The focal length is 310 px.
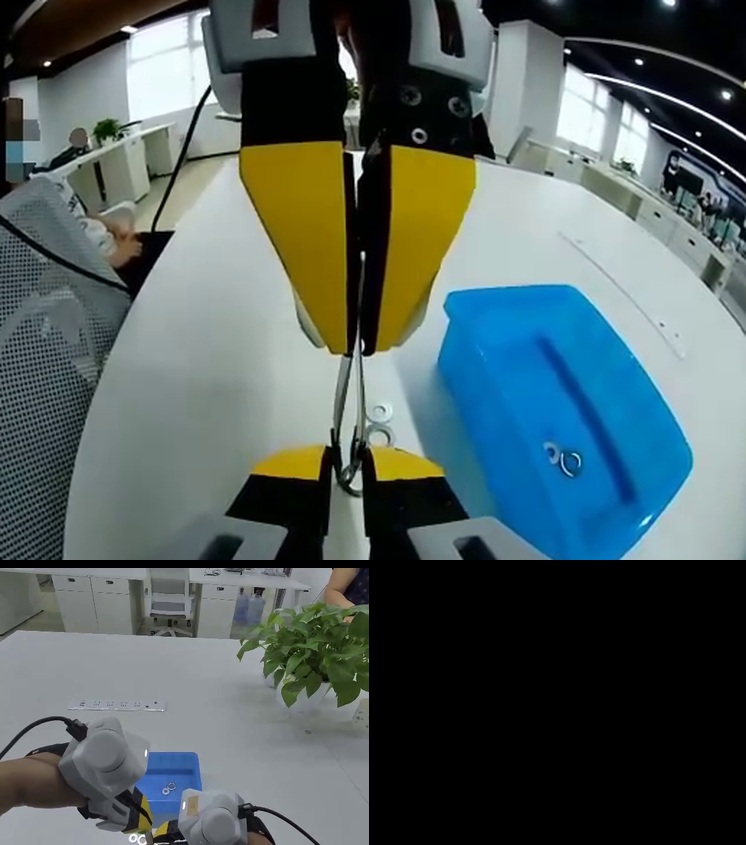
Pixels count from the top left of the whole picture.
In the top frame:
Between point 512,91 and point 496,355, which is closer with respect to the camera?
point 496,355

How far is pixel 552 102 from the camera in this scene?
134.45 inches

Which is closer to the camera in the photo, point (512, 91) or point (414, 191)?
point (414, 191)

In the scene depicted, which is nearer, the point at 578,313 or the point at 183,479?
the point at 183,479

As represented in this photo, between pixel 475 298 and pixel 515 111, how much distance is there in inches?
171.40

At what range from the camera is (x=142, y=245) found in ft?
2.180

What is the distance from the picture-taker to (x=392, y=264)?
2.60 inches

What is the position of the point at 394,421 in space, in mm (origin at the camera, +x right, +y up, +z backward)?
(13, -79, -158)

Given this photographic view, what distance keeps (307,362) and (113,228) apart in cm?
86.7

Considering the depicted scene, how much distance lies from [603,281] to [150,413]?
499mm

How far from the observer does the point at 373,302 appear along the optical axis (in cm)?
7.0

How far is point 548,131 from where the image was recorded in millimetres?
3680

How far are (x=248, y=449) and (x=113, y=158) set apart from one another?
360.9 centimetres

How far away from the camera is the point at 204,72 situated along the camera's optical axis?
3.073 metres

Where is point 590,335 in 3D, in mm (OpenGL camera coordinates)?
(155, -35, -173)

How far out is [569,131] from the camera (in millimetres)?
3800

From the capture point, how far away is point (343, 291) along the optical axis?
2.55 inches
